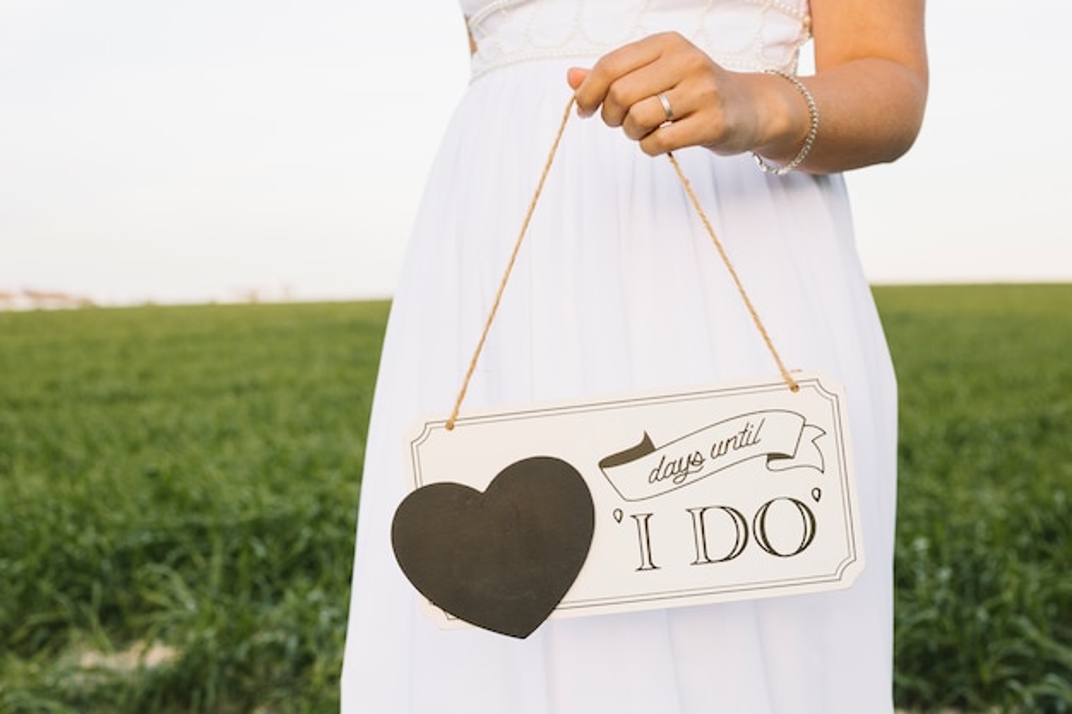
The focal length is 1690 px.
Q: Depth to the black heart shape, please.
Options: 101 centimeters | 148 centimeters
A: 101 centimeters
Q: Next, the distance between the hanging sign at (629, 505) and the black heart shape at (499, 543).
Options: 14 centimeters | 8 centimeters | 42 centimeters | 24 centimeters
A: 8 centimeters
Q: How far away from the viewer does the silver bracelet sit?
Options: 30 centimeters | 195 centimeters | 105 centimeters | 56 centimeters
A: 105 centimeters
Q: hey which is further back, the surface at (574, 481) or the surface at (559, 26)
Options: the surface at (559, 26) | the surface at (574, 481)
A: the surface at (559, 26)
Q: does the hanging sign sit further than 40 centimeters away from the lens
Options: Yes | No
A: Yes
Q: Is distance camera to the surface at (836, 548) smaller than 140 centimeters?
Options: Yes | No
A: Yes
